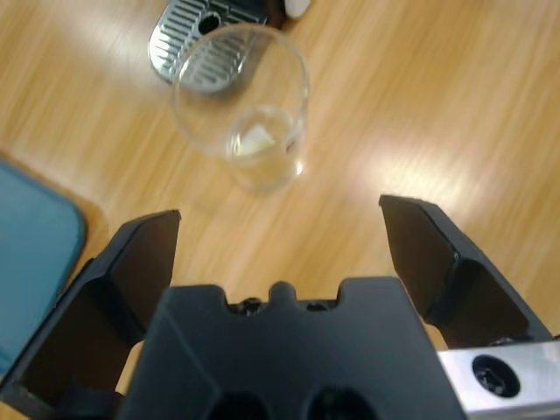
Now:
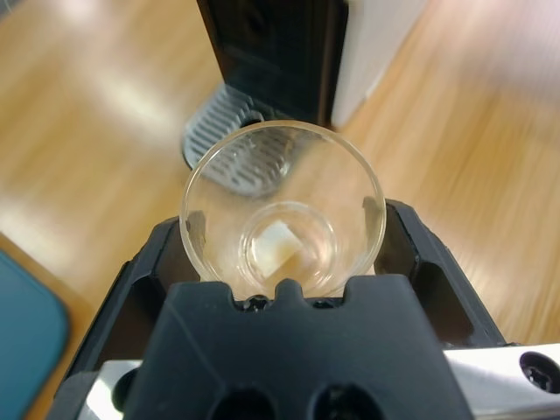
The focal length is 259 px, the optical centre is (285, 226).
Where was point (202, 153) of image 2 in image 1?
[168, 59]
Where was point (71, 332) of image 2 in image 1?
[87, 230]
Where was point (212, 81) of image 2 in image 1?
out of view
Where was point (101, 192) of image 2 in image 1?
[89, 112]
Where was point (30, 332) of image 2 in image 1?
[55, 232]
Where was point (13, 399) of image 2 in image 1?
[50, 284]
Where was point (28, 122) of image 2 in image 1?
[17, 59]
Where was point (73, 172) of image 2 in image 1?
[62, 97]
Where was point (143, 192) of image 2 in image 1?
[125, 107]
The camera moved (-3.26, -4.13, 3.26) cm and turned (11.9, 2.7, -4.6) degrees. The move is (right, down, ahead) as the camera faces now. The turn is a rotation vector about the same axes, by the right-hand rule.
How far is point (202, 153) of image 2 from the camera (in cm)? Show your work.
Match in image 1: (168, 59)
Lens distortion: small
Without the rotation = (168, 59) rotated by (-11.9, -2.7, 4.6) degrees = (177, 116)
Parallax in y = 116 - 153 = -37 px
Pixels from centre = 116 - 226 = -110 px
Depth = (focal length * move down - pixels from centre * move ahead) / parallax = (259 * (-4.13) - (-110) * 3.26) / (-37) = (-1069.67 - (-358.6)) / (-37) = -711.07 / (-37) = 19.2 cm
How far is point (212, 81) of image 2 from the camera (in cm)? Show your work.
Match in image 1: out of view, so can't triangulate
Depth ~ 23.6 cm
